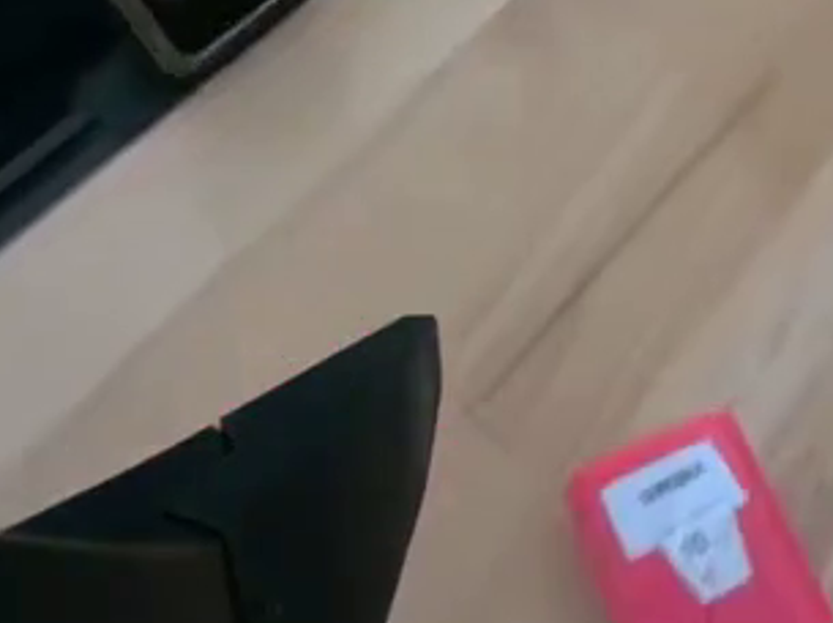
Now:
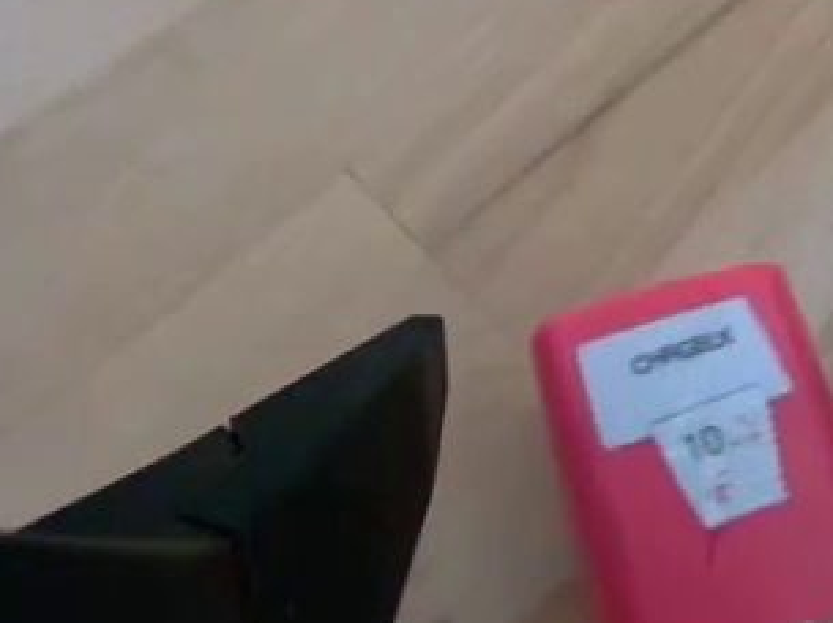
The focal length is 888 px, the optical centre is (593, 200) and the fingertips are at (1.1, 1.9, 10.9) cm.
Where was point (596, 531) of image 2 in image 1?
[628, 618]
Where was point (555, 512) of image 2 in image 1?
[591, 604]
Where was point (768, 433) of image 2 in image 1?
[735, 532]
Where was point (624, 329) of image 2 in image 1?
[631, 473]
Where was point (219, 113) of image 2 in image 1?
[285, 326]
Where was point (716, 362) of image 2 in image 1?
[695, 487]
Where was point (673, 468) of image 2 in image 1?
[675, 567]
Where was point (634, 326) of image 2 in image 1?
[638, 470]
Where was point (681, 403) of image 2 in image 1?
[675, 520]
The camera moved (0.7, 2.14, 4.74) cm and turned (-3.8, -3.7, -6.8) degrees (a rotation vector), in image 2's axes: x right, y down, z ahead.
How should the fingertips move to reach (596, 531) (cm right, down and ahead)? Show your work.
Match in image 1: (628, 618)
Lens distortion: small
With the camera's turn undone = (628, 618) rotated by (3.8, 3.7, 6.8) degrees = (639, 554)
Disparity in x = 639 − 596 = 43 px
Pixels from centre = 639 − 593 = 46 px
Depth = (focal length × move right − pixels from centre × move ahead) ÷ disparity = (888 × 0.7 − 46 × 4.74) ÷ 43 = (621.6 − 218.04) ÷ 43 = 403.56 ÷ 43 = 9.4 cm
Right of the camera = (x − centre x) × depth ÷ focal length = (596 − 593) × 9.4 ÷ 888 = 0.0 cm
Down from the camera = (y − centre y) × depth ÷ focal length = (531 − 200) × 9.4 ÷ 888 = 3.5 cm
Offset = (right, down, depth) − fingertips = (0.0, 3.5, 9.4) − (1.1, 1.9, 10.9) = (-1.1, 1.6, -1.5) cm
Between the fingers? maybe
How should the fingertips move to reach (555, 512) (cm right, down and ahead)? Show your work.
Match in image 1: (591, 604)
Lens distortion: small
With the camera's turn undone = (591, 604) rotated by (3.8, 3.7, 6.8) degrees = (604, 535)
Disparity in x = 604 − 555 = 49 px
Pixels from centre = 604 − 593 = 11 px
Depth = (focal length × move right − pixels from centre × move ahead) ÷ disparity = (888 × 0.7 − 11 × 4.74) ÷ 49 = (621.6 − 52.14) ÷ 49 = 569.46 ÷ 49 = 11.6 cm
Right of the camera = (x − centre x) × depth ÷ focal length = (555 − 593) × 11.6 ÷ 888 = -0.5 cm
Down from the camera = (y − centre y) × depth ÷ focal length = (512 − 200) × 11.6 ÷ 888 = 4.1 cm
Offset = (right, down, depth) − fingertips = (-0.5, 4.1, 11.6) − (1.1, 1.9, 10.9) = (-1.6, 2.2, 0.7) cm
Between the fingers? no
